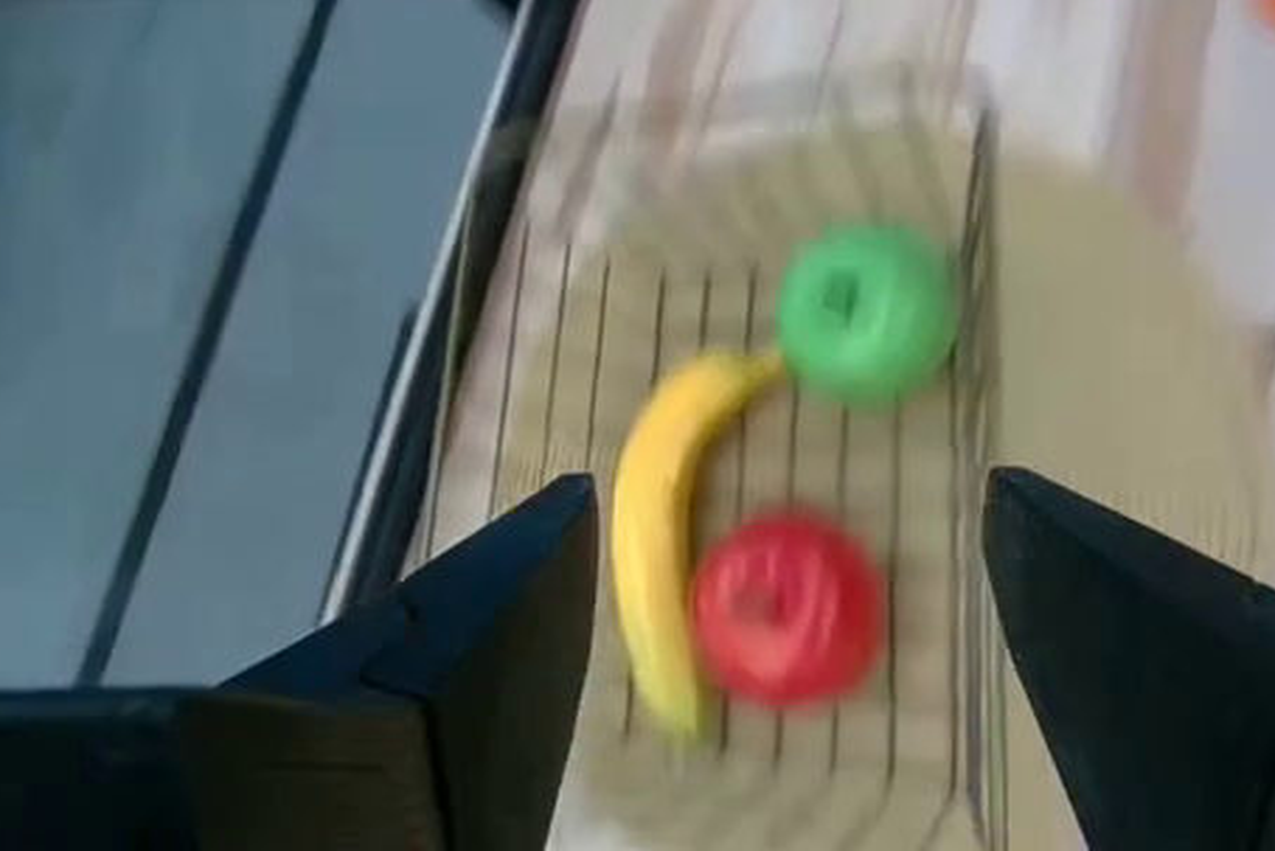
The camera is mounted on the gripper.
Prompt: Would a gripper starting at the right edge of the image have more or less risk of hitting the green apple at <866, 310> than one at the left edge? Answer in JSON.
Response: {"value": "more"}

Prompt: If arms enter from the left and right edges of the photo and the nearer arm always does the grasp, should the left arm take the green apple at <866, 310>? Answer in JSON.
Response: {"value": "no"}

